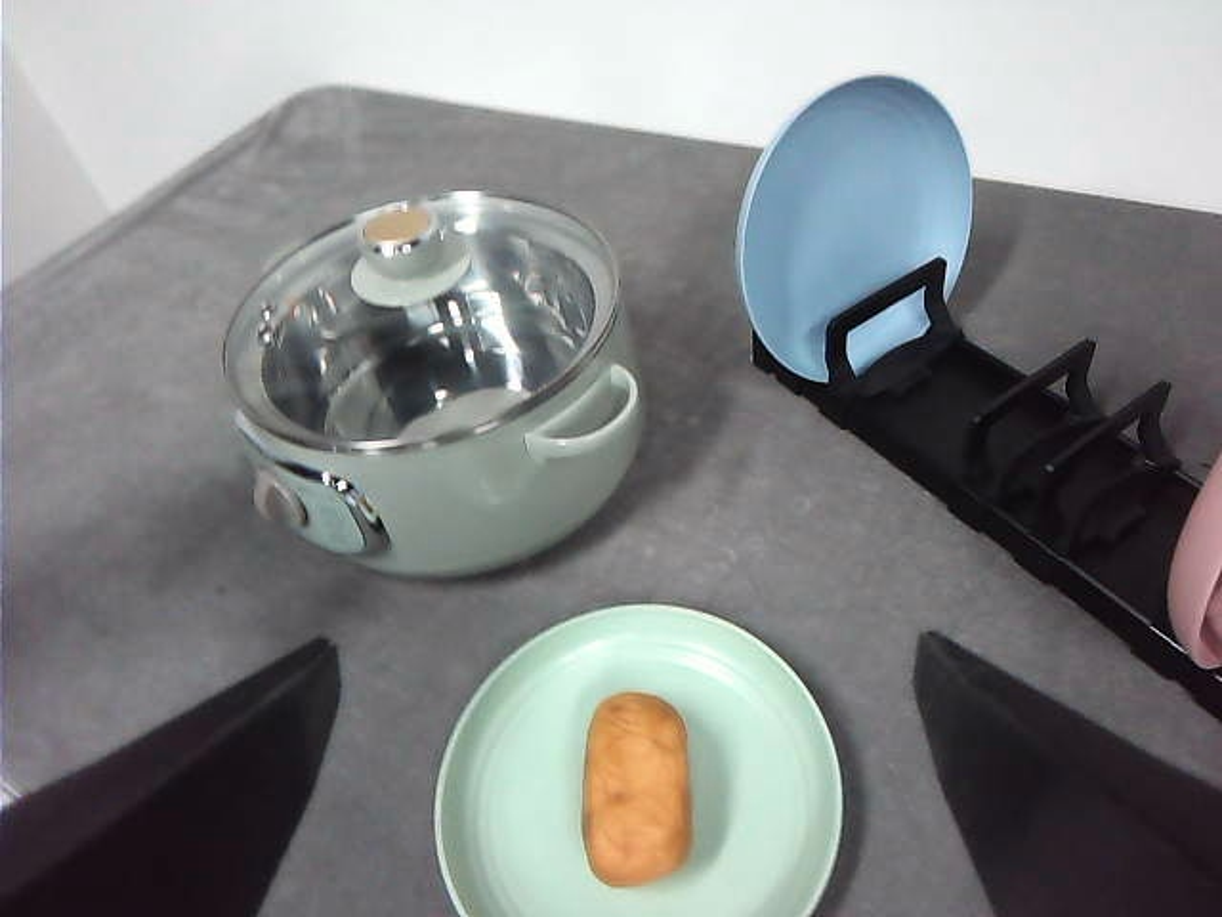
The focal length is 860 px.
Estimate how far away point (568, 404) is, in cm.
47.7
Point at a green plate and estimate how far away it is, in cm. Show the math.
Pixel: (760, 753)
Opposite edges: (443, 761), (835, 761)
Size in the image = 835 − 443 = 392 px
Actual size ≈ 19.9 cm
Depth = focal length × actual size / size in the image = 860 × 19.9 / 392 = 43.7 cm
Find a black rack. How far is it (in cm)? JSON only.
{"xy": [1041, 505], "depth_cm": 49.8}
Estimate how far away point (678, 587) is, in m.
0.53
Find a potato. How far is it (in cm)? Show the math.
Pixel: (638, 791)
Opposite edges: (584, 791), (687, 786)
Size in the image = √((687 − 584)² + (791 − 786)²) = 103 px
Actual size ≈ 4.8 cm
Depth = focal length × actual size / size in the image = 860 × 4.8 / 103 = 40.1 cm
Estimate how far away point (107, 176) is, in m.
1.51
